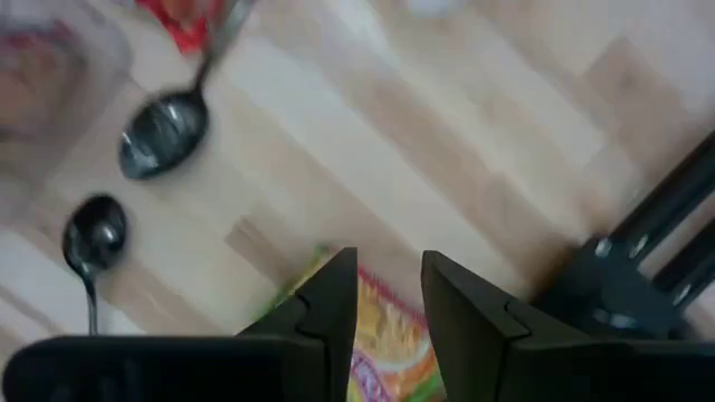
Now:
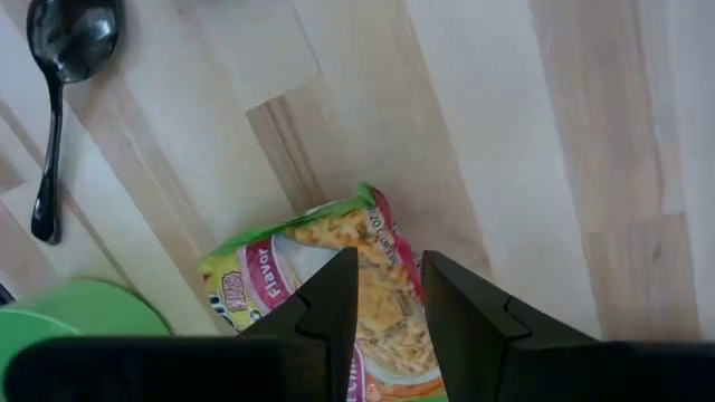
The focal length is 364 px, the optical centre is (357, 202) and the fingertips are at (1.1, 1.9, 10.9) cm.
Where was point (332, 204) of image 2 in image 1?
[302, 267]
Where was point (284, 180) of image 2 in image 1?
[265, 272]
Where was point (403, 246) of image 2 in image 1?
[365, 275]
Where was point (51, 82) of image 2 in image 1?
[88, 284]
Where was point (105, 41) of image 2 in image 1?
[112, 243]
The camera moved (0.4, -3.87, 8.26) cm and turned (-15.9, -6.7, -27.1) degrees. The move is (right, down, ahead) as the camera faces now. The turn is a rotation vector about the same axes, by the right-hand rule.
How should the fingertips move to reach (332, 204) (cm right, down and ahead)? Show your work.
In image 1: (302, 267)
Lens distortion: small
With the camera's turn undone = (302, 267) rotated by (15.9, 6.7, 27.1) degrees = (344, 147)
Disparity in y = 147 - 204 = -57 px
Pixels from centre = 147 - 202 = -55 px
Depth = (focal length * move down - pixels from centre * move ahead) / disparity = (364 * (-3.87) - (-55) * 8.26) / (-57) = (-1408.68 - (-454.3)) / (-57) = -954.38 / (-57) = 16.7 cm
Right of the camera = (x - centre x) * depth / focal length = (332 - 357) * 16.7 / 364 = -1.1 cm
Down from the camera = (y - centre y) * depth / focal length = (204 - 202) * 16.7 / 364 = 0.1 cm
Offset = (right, down, depth) - fingertips = (-1.1, 0.1, 16.7) - (1.1, 1.9, 10.9) = (-2.2, -1.8, 5.8) cm
Between the fingers? no
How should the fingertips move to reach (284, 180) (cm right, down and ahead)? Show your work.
In image 1: (265, 272)
Lens distortion: small
With the camera's turn undone = (265, 272) rotated by (15.9, 6.7, 27.1) degrees = (310, 135)
Disparity in y = 135 - 180 = -45 px
Pixels from centre = 135 - 202 = -67 px
Depth = (focal length * move down - pixels from centre * move ahead) / disparity = (364 * (-3.87) - (-67) * 8.26) / (-45) = (-1408.68 - (-553.42)) / (-45) = -855.26 / (-45) = 19.0 cm
Right of the camera = (x - centre x) * depth / focal length = (284 - 357) * 19.0 / 364 = -3.8 cm
Down from the camera = (y - centre y) * depth / focal length = (180 - 202) * 19.0 / 364 = -1.1 cm
Offset = (right, down, depth) - fingertips = (-3.8, -1.1, 19.0) - (1.1, 1.9, 10.9) = (-4.9, -3.0, 8.1) cm
Between the fingers? no
